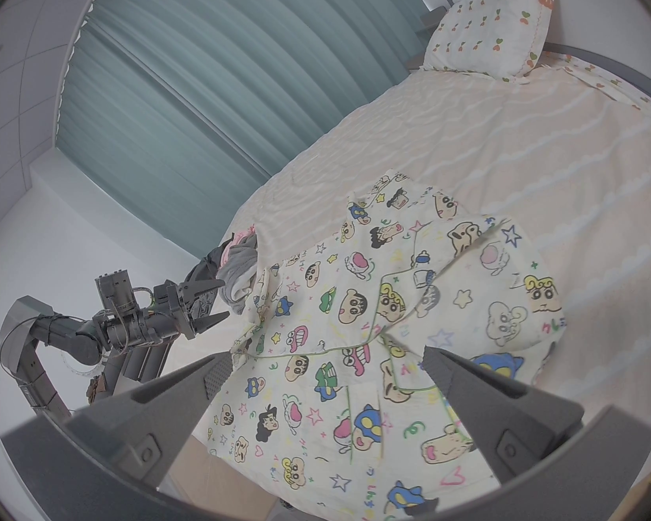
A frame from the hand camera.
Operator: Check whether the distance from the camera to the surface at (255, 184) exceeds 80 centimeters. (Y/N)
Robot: Y
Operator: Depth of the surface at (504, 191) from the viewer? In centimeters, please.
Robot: About 21.7 centimeters.
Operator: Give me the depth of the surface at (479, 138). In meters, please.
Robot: 0.291 meters.
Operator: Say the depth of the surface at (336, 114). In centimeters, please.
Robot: Maybe 124.3 centimeters.
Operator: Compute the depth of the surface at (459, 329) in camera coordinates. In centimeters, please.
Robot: 18.5 centimeters.
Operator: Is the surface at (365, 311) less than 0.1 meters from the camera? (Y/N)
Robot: N
